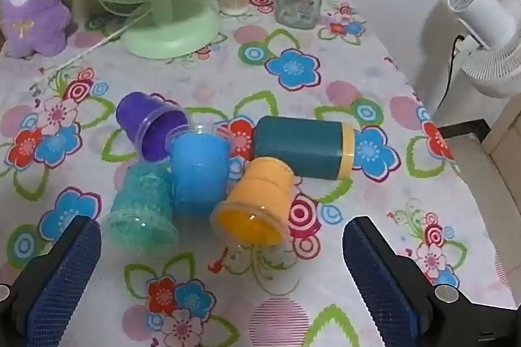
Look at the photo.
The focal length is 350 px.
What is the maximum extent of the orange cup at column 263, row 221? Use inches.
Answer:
3.6
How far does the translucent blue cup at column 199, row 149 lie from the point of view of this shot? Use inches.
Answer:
14.0
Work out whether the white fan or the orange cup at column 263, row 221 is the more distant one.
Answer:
white fan
